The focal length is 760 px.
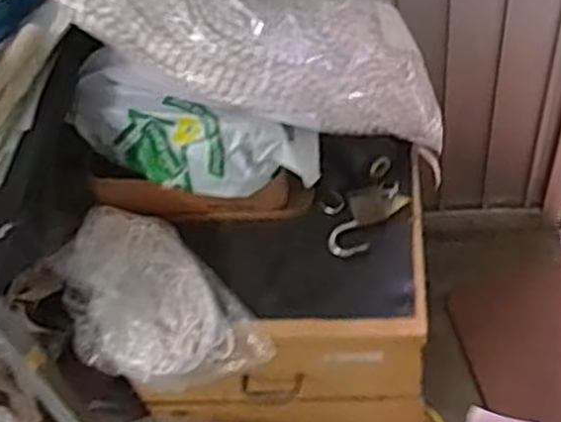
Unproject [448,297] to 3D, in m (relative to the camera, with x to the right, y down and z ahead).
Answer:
(0.333, 0.171, 1.464)

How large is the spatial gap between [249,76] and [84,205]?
27.2 centimetres

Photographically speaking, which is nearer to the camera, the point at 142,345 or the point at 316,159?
the point at 142,345

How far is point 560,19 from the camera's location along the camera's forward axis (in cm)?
119.1

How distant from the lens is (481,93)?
4.388ft

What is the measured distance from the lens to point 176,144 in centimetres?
94.5

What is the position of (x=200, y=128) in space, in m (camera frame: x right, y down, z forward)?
(-0.095, -0.100, 0.934)

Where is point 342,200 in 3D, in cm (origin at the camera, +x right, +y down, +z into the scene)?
(8.4, -1.3, 99.5)

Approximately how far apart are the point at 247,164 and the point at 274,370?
260mm

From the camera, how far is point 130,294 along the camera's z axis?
0.915m

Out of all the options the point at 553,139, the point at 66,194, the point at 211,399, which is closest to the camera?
the point at 66,194

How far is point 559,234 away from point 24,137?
109.8 centimetres

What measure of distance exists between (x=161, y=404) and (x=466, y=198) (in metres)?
0.782

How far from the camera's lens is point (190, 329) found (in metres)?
0.893

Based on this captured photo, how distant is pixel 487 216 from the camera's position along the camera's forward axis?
1542 millimetres

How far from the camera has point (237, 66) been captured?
2.977 feet

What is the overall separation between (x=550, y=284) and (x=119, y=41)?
0.982 metres

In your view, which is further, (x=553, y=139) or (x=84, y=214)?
(x=553, y=139)

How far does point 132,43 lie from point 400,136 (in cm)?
36.0

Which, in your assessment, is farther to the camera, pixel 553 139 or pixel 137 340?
pixel 553 139

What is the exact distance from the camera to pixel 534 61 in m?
1.269

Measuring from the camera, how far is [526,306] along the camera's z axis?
1459mm

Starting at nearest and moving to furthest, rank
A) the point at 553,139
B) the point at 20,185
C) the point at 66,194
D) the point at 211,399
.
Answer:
1. the point at 20,185
2. the point at 66,194
3. the point at 211,399
4. the point at 553,139
